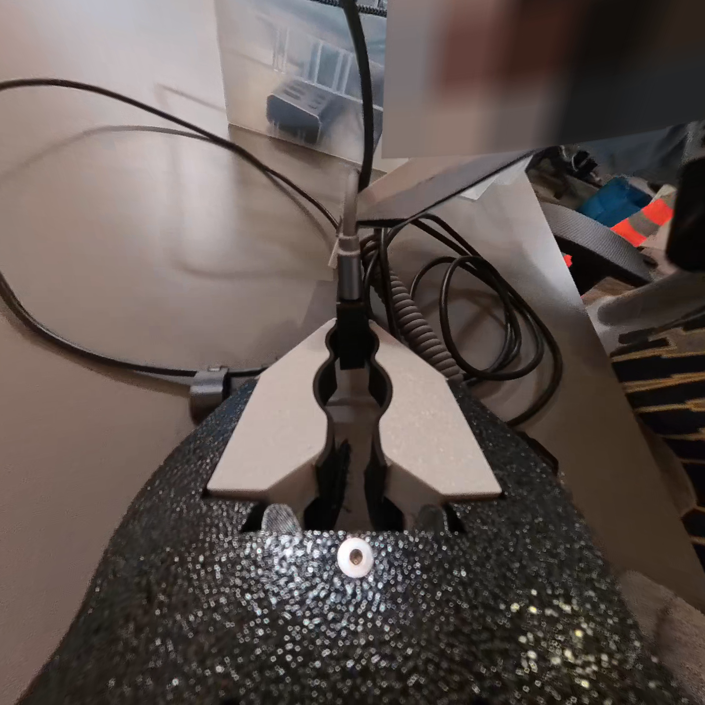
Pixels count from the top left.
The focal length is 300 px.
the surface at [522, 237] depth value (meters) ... 0.331
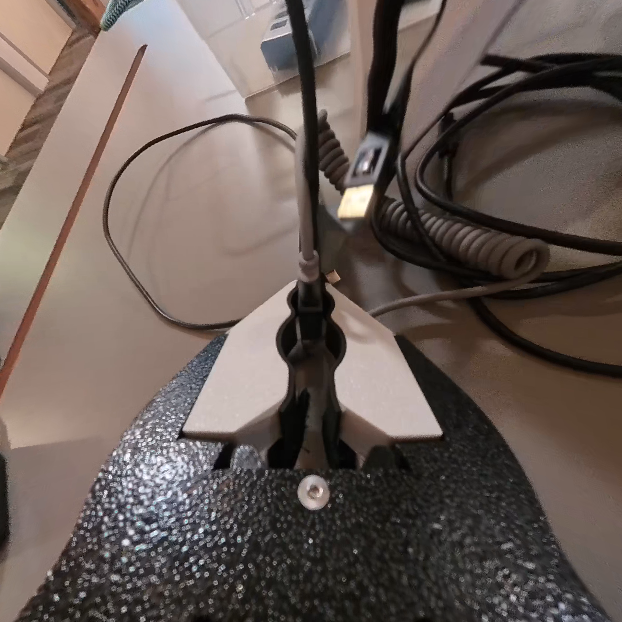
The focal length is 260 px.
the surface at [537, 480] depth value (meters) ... 0.102
